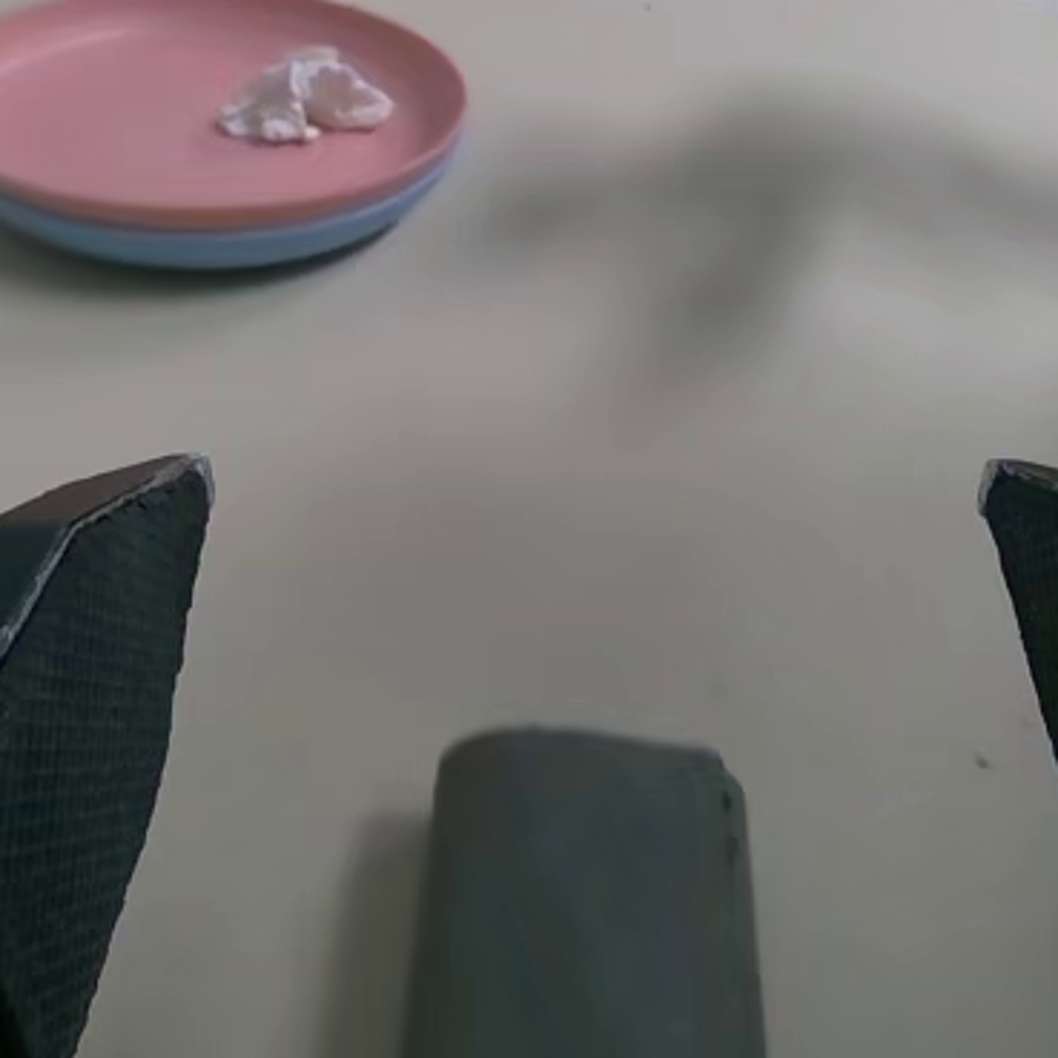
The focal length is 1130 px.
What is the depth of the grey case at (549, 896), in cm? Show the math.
Physical span ~ 5.6 cm
Endpoints: (422, 896), (752, 896)
Span in the image = 752 - 422 = 330 px
Depth = focal length * physical span / span in the image = 1130 * 5.6 / 330 = 19.2 cm
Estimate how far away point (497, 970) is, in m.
0.177
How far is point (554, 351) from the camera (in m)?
0.350
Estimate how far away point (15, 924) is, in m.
0.064
